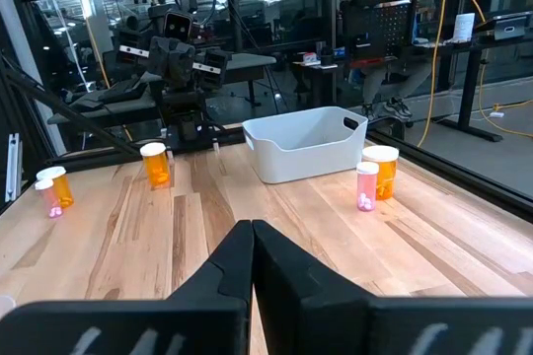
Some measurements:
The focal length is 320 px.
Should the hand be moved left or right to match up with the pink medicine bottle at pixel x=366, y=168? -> Right
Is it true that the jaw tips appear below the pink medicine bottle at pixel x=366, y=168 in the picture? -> Yes
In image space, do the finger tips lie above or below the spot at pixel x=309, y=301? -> Above
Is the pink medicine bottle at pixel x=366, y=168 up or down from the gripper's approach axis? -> Down
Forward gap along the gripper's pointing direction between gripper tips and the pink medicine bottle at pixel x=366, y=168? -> 29.1 cm
